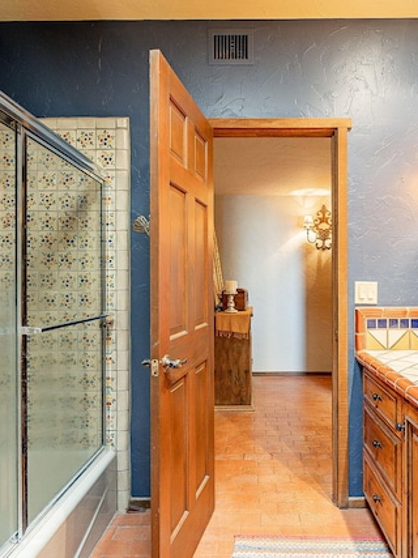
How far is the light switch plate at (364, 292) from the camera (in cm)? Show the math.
Endpoints: (353, 292), (378, 292)
Physical span ≈ 13.2 cm
Apparent span = 378 − 353 = 25 px
Focal length ≈ 360 px
Distance = focal length × physical span ÷ apparent span = 360 × 13.2 ÷ 25 = 190.1 cm
